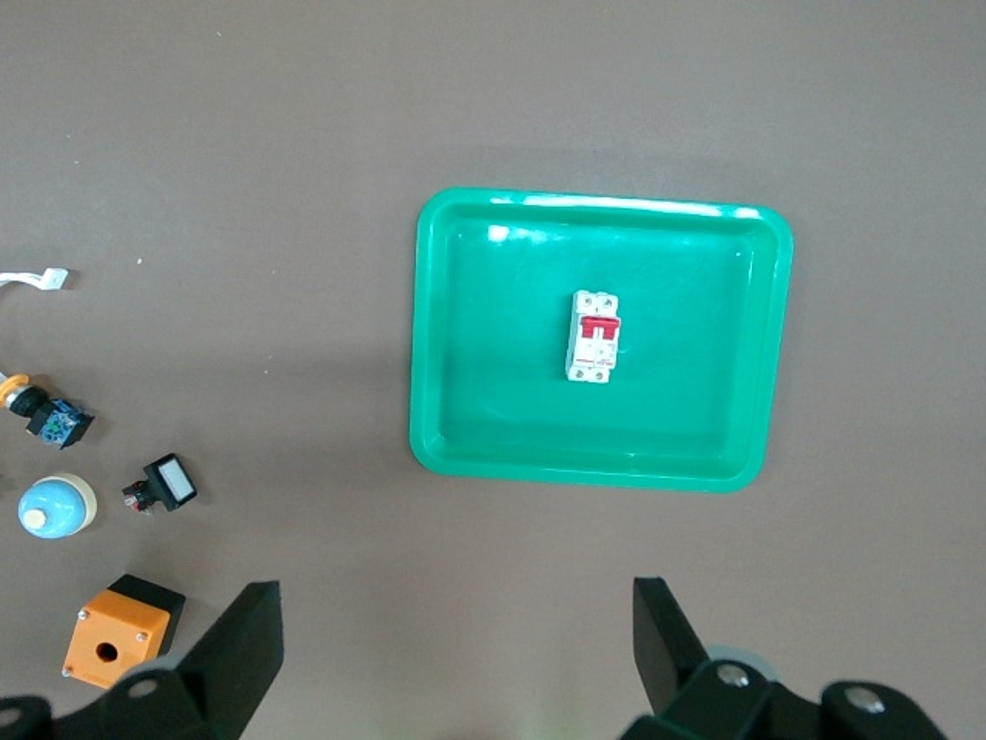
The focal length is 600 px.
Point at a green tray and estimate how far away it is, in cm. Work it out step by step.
Position in the image: (462, 386)
Edges: (412, 328), (778, 352)
Span in the image = sqrt((778 - 412)**2 + (352 - 328)**2) = 367 px
Actual span ~ 33.2 cm
Depth = focal length * actual span / span in the image = 600 * 33.2 / 367 = 54.3 cm
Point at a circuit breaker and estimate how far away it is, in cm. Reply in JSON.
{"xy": [596, 338], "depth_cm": 50.2}
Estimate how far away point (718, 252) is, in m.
0.547
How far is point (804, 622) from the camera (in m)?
0.606
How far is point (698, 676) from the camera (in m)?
0.107
